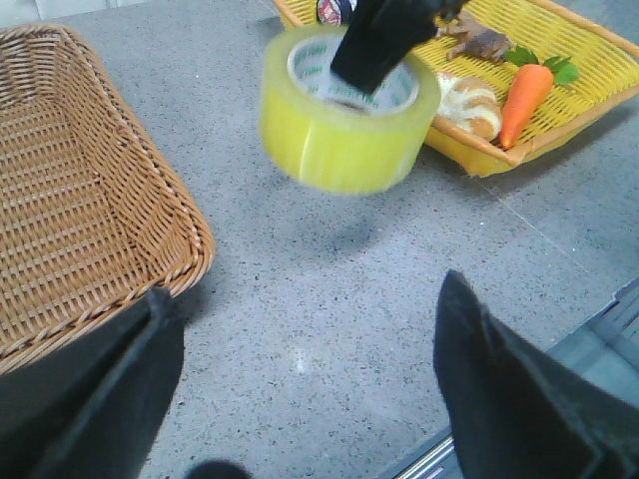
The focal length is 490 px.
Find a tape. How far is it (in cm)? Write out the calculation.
Pixel: (342, 140)
Edges: (262, 79), (420, 146)
Apparent size = √((420 − 262)² + (146 − 79)²) = 172 px
Physical size ≈ 10.1 cm
Distance from the camera = focal length × physical size / apparent size = 490 × 10.1 / 172 = 28.8 cm
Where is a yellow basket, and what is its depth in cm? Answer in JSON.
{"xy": [540, 25], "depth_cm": 58.8}
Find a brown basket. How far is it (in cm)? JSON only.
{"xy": [101, 224], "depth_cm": 37.7}
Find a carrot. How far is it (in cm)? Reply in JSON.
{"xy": [533, 82], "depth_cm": 50.1}
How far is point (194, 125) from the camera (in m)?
0.491
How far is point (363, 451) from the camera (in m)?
0.292
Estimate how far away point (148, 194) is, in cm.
35.3
